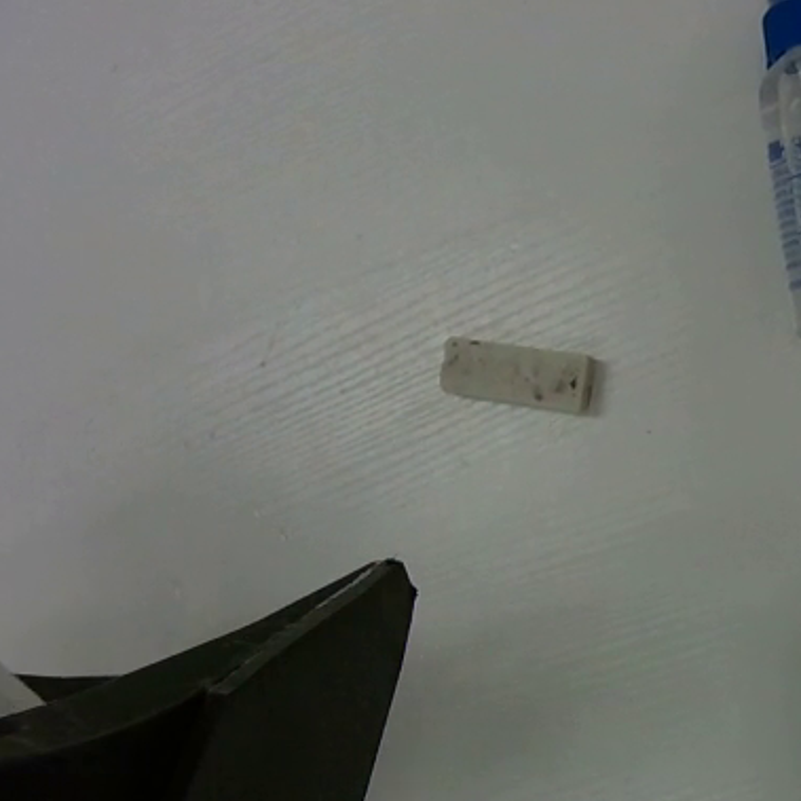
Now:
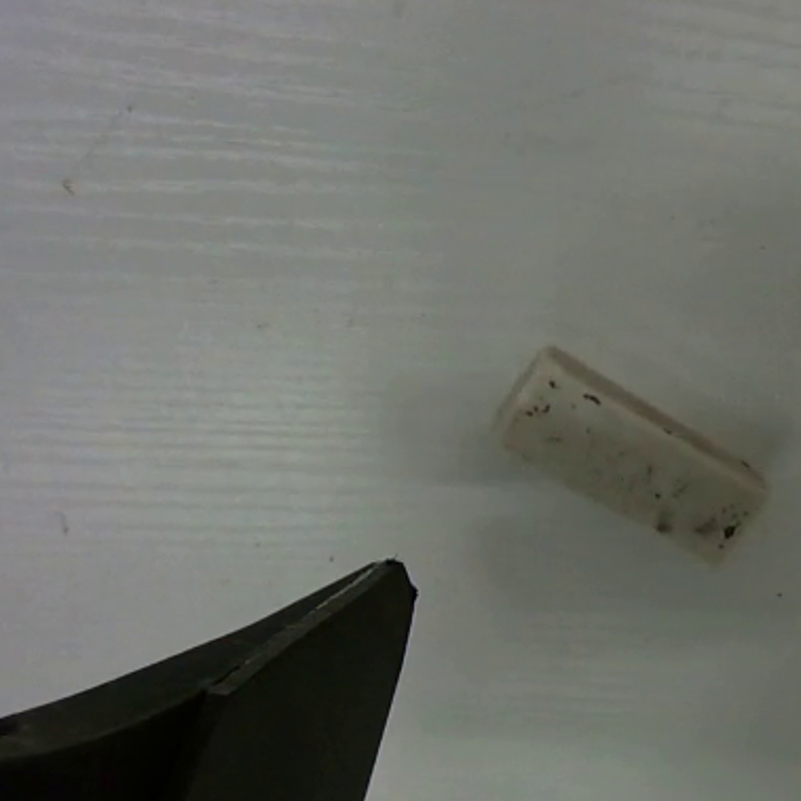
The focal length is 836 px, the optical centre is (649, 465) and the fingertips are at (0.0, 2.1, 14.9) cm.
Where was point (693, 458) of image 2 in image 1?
[538, 353]
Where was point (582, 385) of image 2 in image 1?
[469, 340]
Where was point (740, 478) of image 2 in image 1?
[566, 353]
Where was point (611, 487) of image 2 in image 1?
[502, 385]
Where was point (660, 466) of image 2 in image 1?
[521, 363]
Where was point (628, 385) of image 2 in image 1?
[496, 339]
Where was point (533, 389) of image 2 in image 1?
[448, 353]
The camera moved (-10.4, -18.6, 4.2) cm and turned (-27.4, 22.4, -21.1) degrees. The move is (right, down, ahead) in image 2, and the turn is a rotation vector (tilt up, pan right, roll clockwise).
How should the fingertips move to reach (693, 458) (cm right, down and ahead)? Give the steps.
Same point in image 1: (538, 353)
Lens distortion: small
With the camera's turn undone = (538, 353) rotated by (27.4, -22.4, 21.1) degrees = (259, -302)
Disparity in y = -302 - 458 = -760 px
Pixels from centre = -302 - 465 = -767 px
Depth = (focal length · move down - pixels from centre · move ahead) / disparity = (836 · (-18.6) - (-767) · 4.2) / (-760) = (-15549.6 - (-3221.4)) / (-760) = -12328.2 / (-760) = 16.2 cm
Right of the camera = (x - centre x) · depth / focal length = (693 - 649) · 16.2 / 836 = 0.9 cm
Down from the camera = (y - centre y) · depth / focal length = (458 - 465) · 16.2 / 836 = -0.1 cm
From the fingertips = (right, down, depth) - fingertips = (0.9, -0.1, 16.2) - (0.0, 2.1, 14.9) = (0.9, -2.2, 1.3) cm
If I closed now, would that point be between the fingertips? no
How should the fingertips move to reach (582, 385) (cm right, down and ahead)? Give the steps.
Same point in image 1: (469, 340)
Lens distortion: small
With the camera's turn undone = (469, 340) rotated by (27.4, -22.4, 21.1) degrees = (153, -392)
Disparity in y = -392 - 385 = -777 px
Pixels from centre = -392 - 465 = -857 px
Depth = (focal length · move down - pixels from centre · move ahead) / disparity = (836 · (-18.6) - (-857) · 4.2) / (-777) = (-15549.6 - (-3599.4)) / (-777) = -11950.2 / (-777) = 15.4 cm
Right of the camera = (x - centre x) · depth / focal length = (582 - 649) · 15.4 / 836 = -1.2 cm
Down from the camera = (y - centre y) · depth / focal length = (385 - 465) · 15.4 / 836 = -1.5 cm
From the fingertips = (right, down, depth) - fingertips = (-1.2, -1.5, 15.4) - (0.0, 2.1, 14.9) = (-1.2, -3.6, 0.5) cm
If I closed now, would that point be between the fingertips? no
